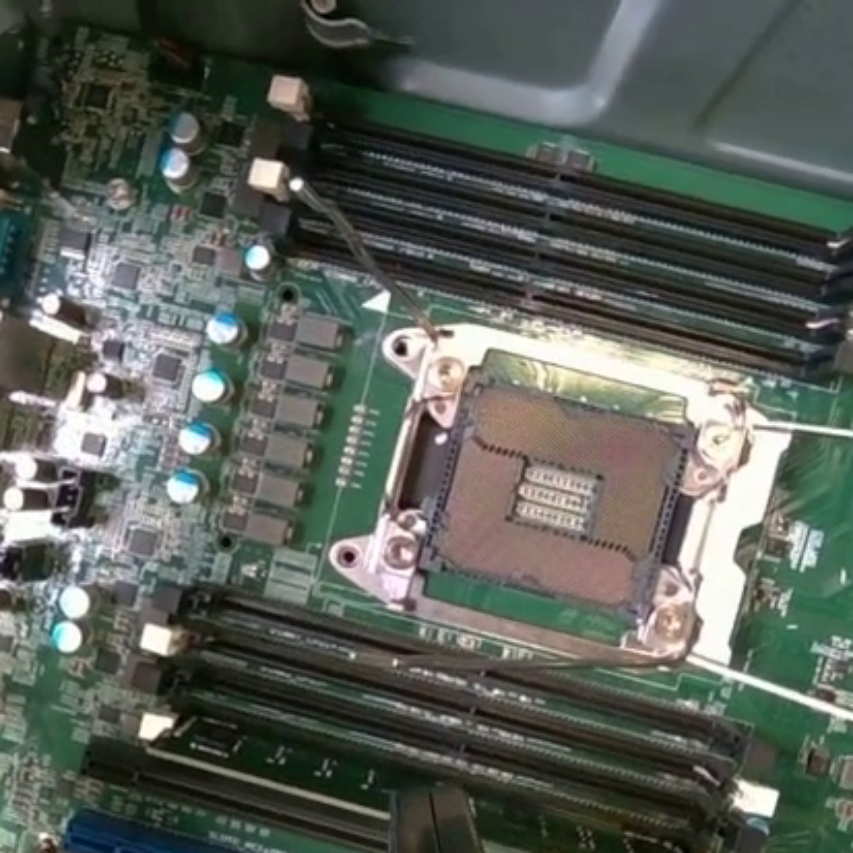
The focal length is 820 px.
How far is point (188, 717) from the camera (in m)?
0.206
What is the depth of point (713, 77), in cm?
17.3
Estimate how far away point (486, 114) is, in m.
0.209
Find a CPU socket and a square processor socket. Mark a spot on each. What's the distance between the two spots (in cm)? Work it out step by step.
CPU socket: at (602, 500), depth ≈ 20.7 cm
Square processor socket: at (556, 504), depth ≈ 20.9 cm
Offset across the image ≈ 1.1 cm
Depth offset = 20.9 − 20.7 = 0.2 cm
Total distance = √(offset across the image² + depth offset²) = √(1.1² + 0.2²) = 1.1 cm
